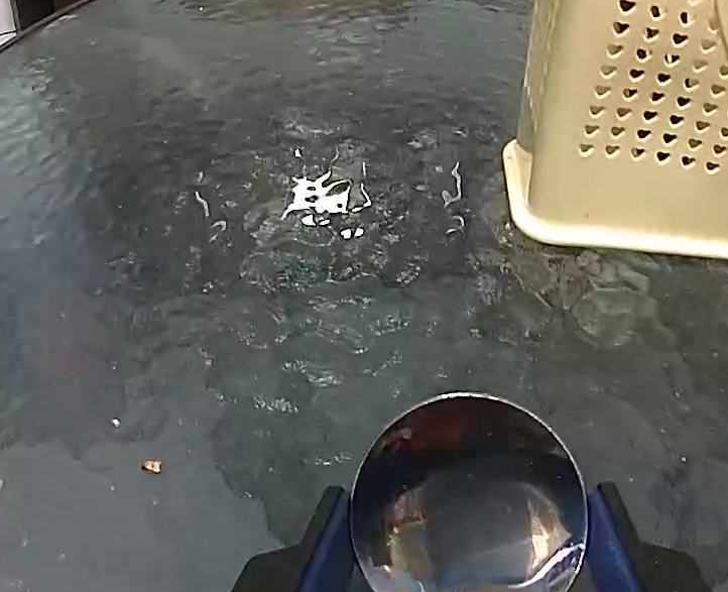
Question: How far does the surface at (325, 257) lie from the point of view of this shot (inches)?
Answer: It's about 8.2 inches away.

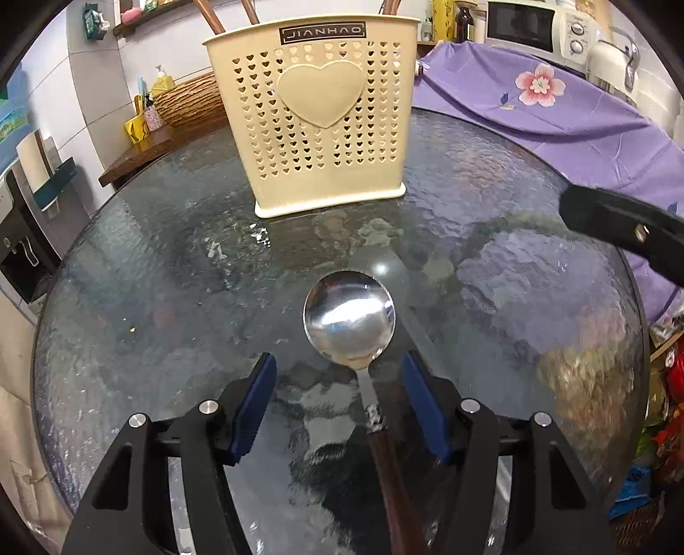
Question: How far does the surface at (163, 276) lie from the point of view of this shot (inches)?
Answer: It's about 7.2 inches away.

